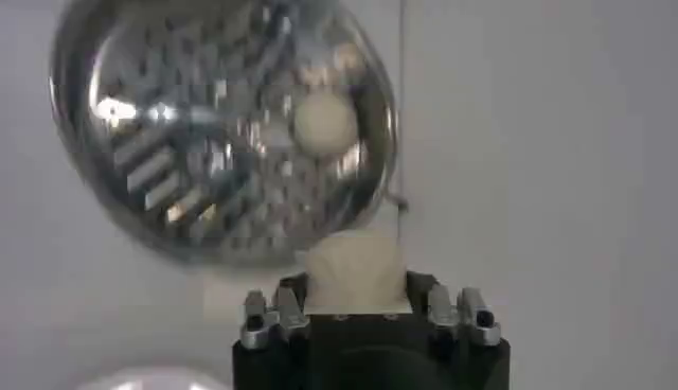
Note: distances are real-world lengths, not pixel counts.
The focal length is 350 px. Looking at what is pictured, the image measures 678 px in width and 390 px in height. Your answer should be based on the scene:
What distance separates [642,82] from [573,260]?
541 mm

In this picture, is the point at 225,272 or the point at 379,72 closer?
the point at 379,72

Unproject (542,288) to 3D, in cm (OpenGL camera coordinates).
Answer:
(43.2, -19.0, -73.3)

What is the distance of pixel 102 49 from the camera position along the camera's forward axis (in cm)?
30.7

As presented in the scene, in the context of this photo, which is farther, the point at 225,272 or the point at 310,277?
the point at 225,272

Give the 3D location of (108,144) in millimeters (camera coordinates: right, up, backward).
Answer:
(-205, 49, -302)

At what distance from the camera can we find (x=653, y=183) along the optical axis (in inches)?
35.80

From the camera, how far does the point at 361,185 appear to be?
0.38 metres

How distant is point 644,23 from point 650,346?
0.84m

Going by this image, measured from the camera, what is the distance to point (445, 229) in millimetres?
650

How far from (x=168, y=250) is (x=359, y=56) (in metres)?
0.28

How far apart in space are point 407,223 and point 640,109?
0.79m

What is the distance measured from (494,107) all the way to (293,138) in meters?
0.57

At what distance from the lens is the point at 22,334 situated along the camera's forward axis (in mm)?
365

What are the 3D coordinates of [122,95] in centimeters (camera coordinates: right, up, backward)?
(-20.2, 9.6, -31.5)

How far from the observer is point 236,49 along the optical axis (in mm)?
375

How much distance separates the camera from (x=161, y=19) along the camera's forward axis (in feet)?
1.12

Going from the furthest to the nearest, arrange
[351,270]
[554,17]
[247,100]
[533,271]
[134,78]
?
[554,17], [533,271], [247,100], [134,78], [351,270]

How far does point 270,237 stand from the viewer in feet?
1.17

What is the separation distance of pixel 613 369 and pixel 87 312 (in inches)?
40.03

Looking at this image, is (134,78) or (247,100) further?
(247,100)

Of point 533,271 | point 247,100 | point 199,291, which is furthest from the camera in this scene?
point 533,271

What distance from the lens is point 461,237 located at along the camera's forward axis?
0.66 metres
